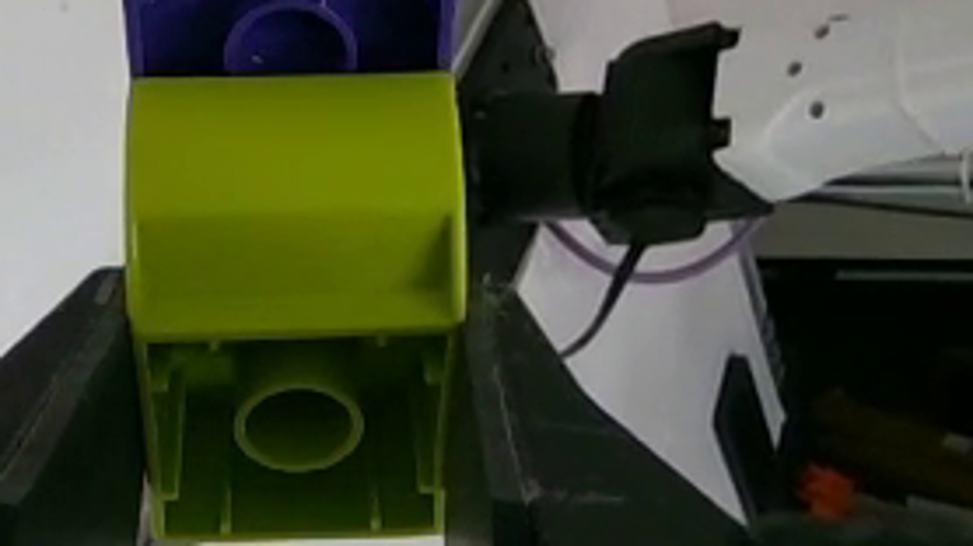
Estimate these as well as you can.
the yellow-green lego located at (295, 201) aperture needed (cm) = 3.1
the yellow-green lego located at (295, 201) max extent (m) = 0.049
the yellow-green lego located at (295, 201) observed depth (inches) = 5.0
